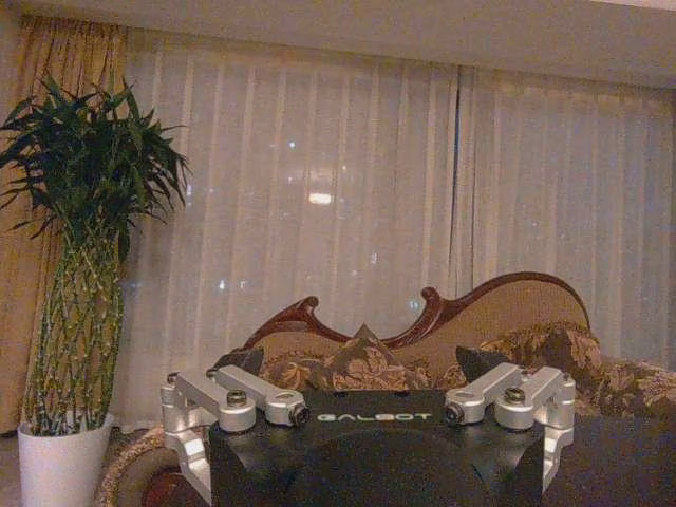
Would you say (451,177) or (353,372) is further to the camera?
(451,177)

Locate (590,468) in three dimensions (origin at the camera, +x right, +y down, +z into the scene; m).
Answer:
(0.315, 0.262, 0.517)

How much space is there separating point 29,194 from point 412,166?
2208 millimetres

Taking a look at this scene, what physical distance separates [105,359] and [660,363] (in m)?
3.258

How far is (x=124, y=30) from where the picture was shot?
94.90 inches

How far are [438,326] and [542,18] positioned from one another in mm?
1555

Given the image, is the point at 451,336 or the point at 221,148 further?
the point at 221,148

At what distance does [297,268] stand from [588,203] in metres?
1.973

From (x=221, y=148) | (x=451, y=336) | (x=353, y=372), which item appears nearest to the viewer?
(x=353, y=372)

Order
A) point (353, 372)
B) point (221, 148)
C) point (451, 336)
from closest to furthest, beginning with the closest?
1. point (353, 372)
2. point (451, 336)
3. point (221, 148)

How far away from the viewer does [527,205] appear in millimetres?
2717

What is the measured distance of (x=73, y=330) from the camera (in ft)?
5.772

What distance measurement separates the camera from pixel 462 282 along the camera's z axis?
2.662 m

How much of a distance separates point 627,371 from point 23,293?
2964mm

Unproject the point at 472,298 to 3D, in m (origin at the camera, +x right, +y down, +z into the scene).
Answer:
(0.646, 0.190, 2.022)

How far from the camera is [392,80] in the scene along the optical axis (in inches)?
104.06

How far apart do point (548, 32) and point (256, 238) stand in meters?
1.918

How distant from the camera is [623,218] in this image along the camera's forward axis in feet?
9.068

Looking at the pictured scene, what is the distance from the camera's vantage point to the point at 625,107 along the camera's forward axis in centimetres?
281.1

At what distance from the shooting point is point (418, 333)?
1.995 meters

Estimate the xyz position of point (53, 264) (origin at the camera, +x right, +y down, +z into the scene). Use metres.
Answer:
(-1.571, 0.029, 2.269)

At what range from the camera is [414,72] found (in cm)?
266.2
